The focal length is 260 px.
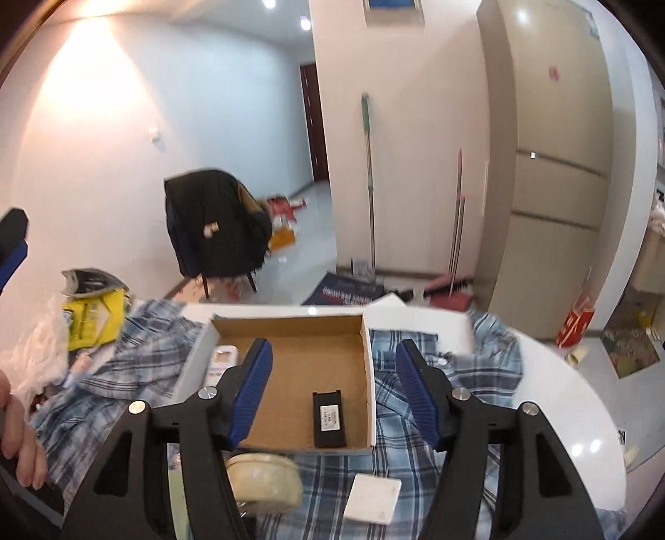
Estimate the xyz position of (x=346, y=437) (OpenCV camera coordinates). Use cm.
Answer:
(1.7, 17.8, 24.4)

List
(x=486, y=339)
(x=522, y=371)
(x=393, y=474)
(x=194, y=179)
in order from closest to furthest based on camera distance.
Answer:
1. (x=393, y=474)
2. (x=522, y=371)
3. (x=486, y=339)
4. (x=194, y=179)

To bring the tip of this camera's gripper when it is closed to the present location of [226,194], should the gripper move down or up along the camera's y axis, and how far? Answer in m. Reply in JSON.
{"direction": "up", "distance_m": 0.491}

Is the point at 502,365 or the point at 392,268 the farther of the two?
the point at 392,268

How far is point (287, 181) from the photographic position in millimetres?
3424

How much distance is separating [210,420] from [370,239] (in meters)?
1.610

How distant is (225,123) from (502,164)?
2424mm

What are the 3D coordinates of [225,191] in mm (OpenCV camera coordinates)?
(-577, -471, 1264)

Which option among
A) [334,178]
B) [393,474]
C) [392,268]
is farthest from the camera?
[392,268]

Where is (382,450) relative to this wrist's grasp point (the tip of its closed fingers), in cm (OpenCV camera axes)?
(5.4, 14.9, 9.6)

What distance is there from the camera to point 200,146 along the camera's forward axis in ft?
6.102

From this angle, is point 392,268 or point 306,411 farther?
point 392,268

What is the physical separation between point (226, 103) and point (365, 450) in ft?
9.431

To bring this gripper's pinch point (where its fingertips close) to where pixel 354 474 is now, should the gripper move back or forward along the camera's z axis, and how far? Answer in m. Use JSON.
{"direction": "forward", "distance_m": 0.077}

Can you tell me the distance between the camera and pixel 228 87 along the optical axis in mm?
1964

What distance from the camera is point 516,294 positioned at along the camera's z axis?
0.976 meters

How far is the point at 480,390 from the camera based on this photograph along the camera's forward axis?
24.7 centimetres

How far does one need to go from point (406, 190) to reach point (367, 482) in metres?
1.434

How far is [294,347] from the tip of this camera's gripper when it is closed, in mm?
244

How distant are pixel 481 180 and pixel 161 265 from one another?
2295 mm

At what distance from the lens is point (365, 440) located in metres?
0.238

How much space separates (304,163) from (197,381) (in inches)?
159.68

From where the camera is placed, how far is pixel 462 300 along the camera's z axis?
138.5 centimetres

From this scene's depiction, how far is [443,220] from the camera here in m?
1.391

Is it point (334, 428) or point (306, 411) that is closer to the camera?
point (334, 428)

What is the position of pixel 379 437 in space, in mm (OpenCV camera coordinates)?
(53, 176, 238)

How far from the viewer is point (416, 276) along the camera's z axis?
1651 millimetres
